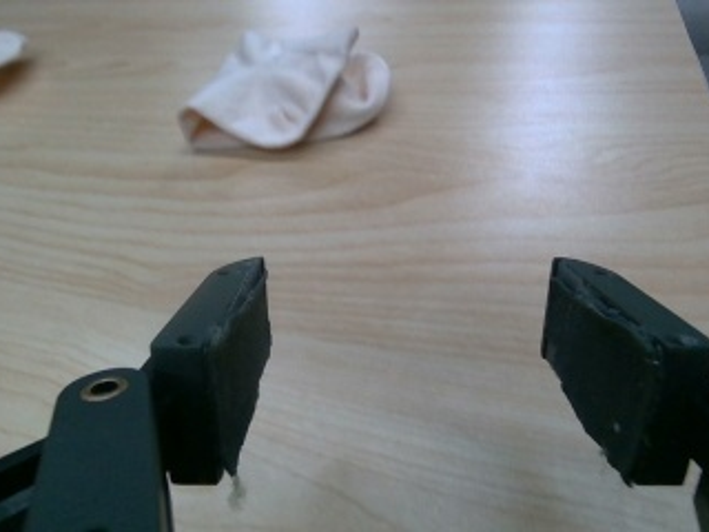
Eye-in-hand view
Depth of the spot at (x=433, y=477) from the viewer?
11.9 cm
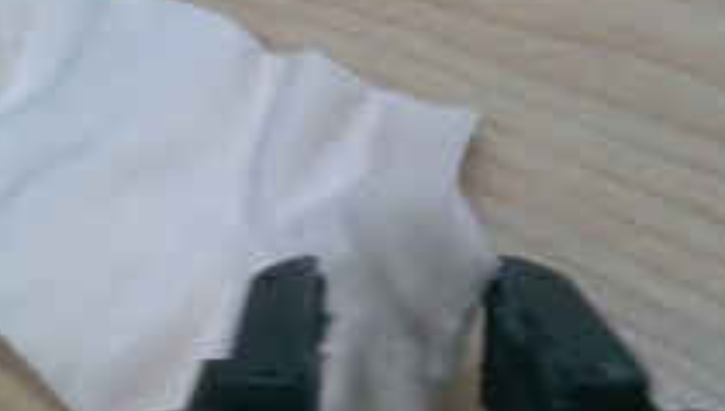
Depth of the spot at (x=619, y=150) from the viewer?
14.3 cm
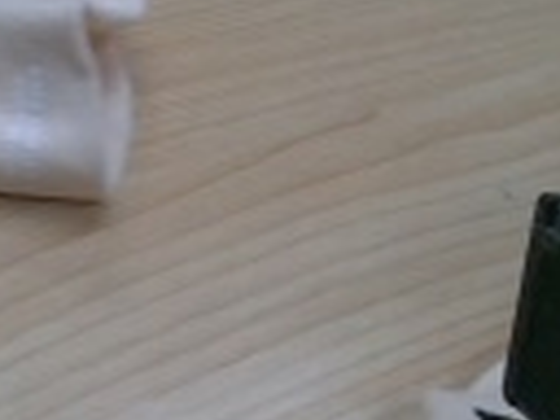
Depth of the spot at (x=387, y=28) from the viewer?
33.1 cm
